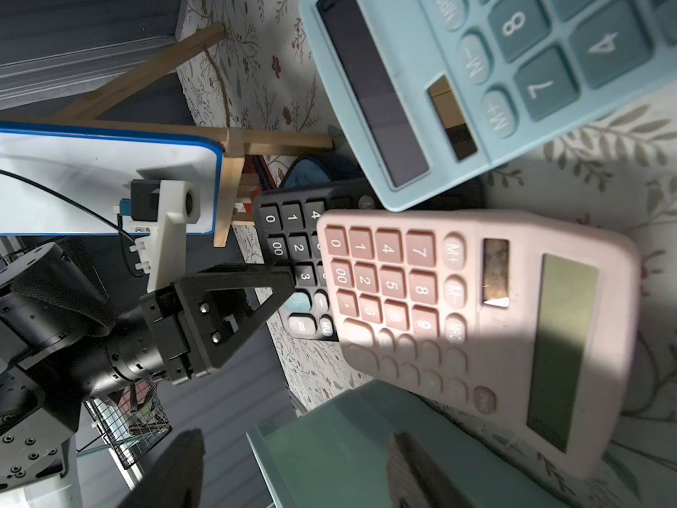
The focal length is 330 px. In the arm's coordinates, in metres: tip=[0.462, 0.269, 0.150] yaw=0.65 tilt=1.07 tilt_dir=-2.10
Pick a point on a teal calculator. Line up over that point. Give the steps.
Teal calculator: pixel (501, 62)
Spot straight below the gripper: (540, 285)
Error right in the image ≈ -0.050 m
Error up in the image ≈ 0.066 m
Image right, in the arm's axes = (cos(yaw), sin(yaw)) = (cos(0.65), sin(0.65)) = (0.796, 0.605)
Image up, in the arm's axes = (-sin(yaw), cos(yaw)) = (-0.605, 0.796)
Move = error right × image right + error up × image up = -0.050 × (0.796, 0.605) + 0.066 × (-0.605, 0.796) = (-0.080, 0.022) m
New position = tip + move = (0.462, 0.269) + (-0.080, 0.022) = (0.382, 0.291) m
Distance to move = √((-0.080)² + 0.022²) = 0.083 m
Lined up to begin with (within 0.02 m)? 0.083 ≥ 0.02, so no
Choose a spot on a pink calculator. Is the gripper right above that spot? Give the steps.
Pink calculator: pixel (476, 325)
Spot straight below the gripper: (540, 285)
Error right in the image ≈ -0.011 m
Error up in the image ≈ -0.039 m
Image right, in the arm's axes = (cos(yaw), sin(yaw)) = (cos(0.65), sin(0.65)) = (0.796, 0.605)
Image up, in the arm's axes = (-sin(yaw), cos(yaw)) = (-0.605, 0.796)
Move = error right × image right + error up × image up = -0.011 × (0.796, 0.605) + (-0.039) × (-0.605, 0.796) = (0.015, -0.038) m
New position = tip + move = (0.462, 0.269) + (0.015, -0.038) = (0.477, 0.231) m
Distance to move = √(0.015² + (-0.038)²) = 0.041 m
Lined up (within 0.02 m)? 0.041 ≥ 0.02, so no
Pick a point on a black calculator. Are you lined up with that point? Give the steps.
Black calculator: pixel (290, 229)
Spot straight below the gripper: (540, 285)
Error right in the image ≈ -0.126 m
Error up in the image ≈ -0.044 m, after correcting for the viewing angle (in raw pixels, the point is above the landing spot)
Image right, in the arm's axes = (cos(yaw), sin(yaw)) = (cos(0.65), sin(0.65)) = (0.796, 0.605)
Image up, in the arm's axes = (-sin(yaw), cos(yaw)) = (-0.605, 0.796)
Move = error right × image right + error up × image up = -0.126 × (0.796, 0.605) + (-0.044) × (-0.605, 0.796) = (-0.074, -0.111) m
New position = tip + move = (0.462, 0.269) + (-0.074, -0.111) = (0.388, 0.158) m
Distance to move = √((-0.074)² + (-0.111)²) = 0.133 m
Lined up (within 0.02 m)? 0.133 ≥ 0.02, so no
